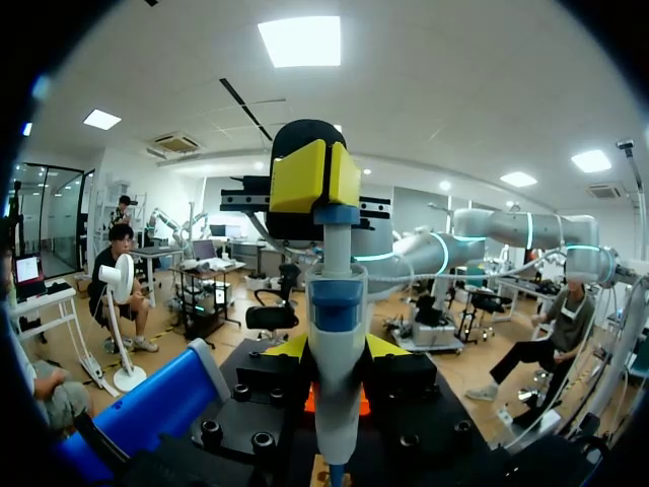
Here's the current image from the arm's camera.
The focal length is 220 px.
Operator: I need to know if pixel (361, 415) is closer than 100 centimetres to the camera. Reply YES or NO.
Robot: YES
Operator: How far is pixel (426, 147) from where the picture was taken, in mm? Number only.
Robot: 2815
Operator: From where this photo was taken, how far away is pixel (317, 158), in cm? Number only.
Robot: 6.8
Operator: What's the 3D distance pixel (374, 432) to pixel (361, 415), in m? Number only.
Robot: 0.063
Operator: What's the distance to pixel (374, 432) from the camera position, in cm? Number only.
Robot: 34.7
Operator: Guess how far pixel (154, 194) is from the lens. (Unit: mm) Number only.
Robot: 3564
